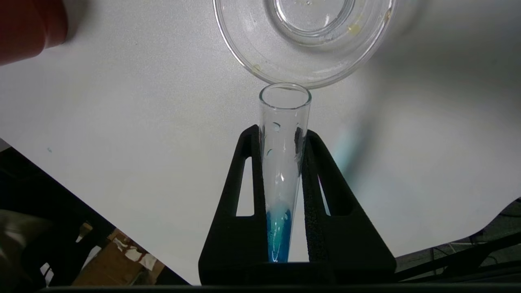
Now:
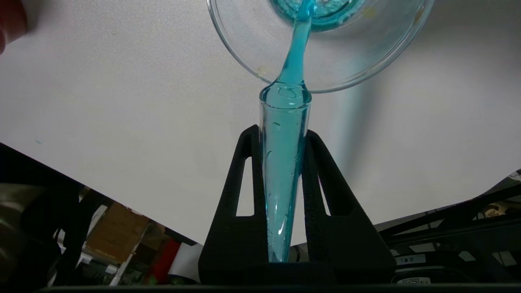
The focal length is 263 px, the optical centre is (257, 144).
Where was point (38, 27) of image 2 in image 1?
[75, 36]
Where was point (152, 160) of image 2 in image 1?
[150, 173]
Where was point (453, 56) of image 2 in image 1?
[433, 72]
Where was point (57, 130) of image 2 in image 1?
[69, 137]
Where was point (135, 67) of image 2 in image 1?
[149, 75]
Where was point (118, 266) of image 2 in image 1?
out of view
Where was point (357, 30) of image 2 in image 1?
[345, 45]
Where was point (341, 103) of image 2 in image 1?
[332, 117]
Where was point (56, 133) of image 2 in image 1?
[68, 140]
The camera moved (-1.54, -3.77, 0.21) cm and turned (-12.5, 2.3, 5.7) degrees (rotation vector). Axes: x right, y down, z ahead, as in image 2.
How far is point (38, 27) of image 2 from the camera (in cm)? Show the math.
In image 1: (75, 36)
Lens distortion: small
With the camera's turn undone = (75, 36) rotated by (12.5, -2.3, -5.7) degrees = (21, -21)
Parallax in y = -21 − 27 = -48 px
Pixels from centre = -21 − 144 = -165 px
Depth = (focal length × move down − pixels from centre × move ahead) ÷ parallax = (263 × (-3.77) − (-165) × 0.21) ÷ (-48) = (-991.51 − (-34.65)) ÷ (-48) = -956.86 ÷ (-48) = 19.9 cm
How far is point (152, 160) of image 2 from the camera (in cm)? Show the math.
In image 1: (150, 173)
Lens distortion: small
With the camera's turn undone = (150, 173) rotated by (12.5, -2.3, -5.7) degrees = (139, 127)
Parallax in y = 127 − 160 = -33 px
Pixels from centre = 127 − 144 = -17 px
Depth = (focal length × move down − pixels from centre × move ahead) ÷ parallax = (263 × (-3.77) − (-17) × 0.21) ÷ (-33) = (-991.51 − (-3.57)) ÷ (-33) = -987.94 ÷ (-33) = 29.9 cm
